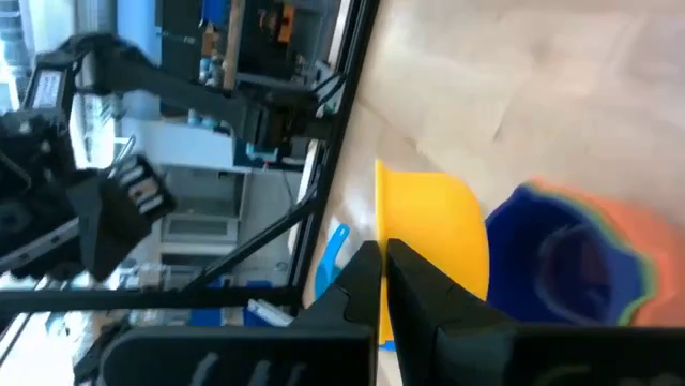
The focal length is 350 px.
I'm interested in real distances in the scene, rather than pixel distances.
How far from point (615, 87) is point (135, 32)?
5.045 meters

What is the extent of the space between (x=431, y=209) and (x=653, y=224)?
0.134 metres

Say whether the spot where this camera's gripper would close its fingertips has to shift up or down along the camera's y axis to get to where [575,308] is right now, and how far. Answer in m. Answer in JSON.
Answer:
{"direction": "down", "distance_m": 0.044}

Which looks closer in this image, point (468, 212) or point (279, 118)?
point (468, 212)

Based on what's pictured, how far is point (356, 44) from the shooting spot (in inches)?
20.36

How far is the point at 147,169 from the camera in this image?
269mm

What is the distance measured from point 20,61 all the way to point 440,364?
4.509m

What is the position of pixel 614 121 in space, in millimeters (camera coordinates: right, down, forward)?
(149, -41, 189)

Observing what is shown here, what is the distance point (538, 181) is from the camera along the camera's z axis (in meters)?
0.230

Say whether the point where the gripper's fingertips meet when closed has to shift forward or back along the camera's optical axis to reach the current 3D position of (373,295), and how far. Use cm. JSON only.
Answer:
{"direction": "back", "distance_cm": 4.0}

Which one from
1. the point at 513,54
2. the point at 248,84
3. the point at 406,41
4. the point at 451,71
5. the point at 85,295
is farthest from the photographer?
the point at 248,84

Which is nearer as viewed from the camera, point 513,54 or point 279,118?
point 513,54

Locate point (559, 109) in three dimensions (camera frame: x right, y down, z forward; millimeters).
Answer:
(138, -55, 220)

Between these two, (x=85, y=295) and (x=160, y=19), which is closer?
(x=85, y=295)

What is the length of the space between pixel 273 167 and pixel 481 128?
8.557 ft

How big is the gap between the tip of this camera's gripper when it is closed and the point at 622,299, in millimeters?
90

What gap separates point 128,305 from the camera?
0.601 m

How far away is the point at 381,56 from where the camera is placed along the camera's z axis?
47.0cm

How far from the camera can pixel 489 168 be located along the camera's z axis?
27.2cm

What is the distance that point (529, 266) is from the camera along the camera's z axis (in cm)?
19.9

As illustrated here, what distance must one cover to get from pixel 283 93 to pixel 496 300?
461mm

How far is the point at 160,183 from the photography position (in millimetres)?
275

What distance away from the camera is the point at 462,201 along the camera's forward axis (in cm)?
12.1

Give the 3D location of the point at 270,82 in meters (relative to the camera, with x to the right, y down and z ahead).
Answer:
(-0.543, -0.833, 2.542)

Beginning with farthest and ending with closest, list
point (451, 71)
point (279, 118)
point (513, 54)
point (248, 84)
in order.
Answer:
point (248, 84), point (279, 118), point (451, 71), point (513, 54)

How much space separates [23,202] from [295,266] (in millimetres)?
513

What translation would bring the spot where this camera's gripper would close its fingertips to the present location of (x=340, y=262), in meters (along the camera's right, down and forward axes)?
(-0.016, 0.086, 0.436)
